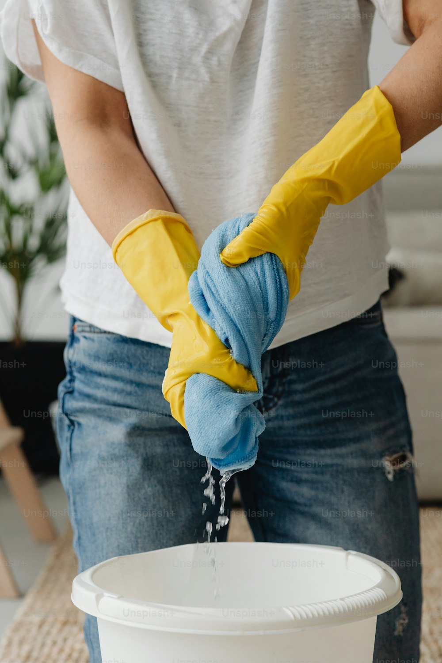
depth from camera for point (93, 64)
Tell me briefly.
Estimated at 1.28 meters.
depth from camera for the damp blue rag
Tell me briefly.
Estimated at 1.09 meters.
depth from camera for the bucket rim
Tell me briefly.
Estimated at 0.97 meters.
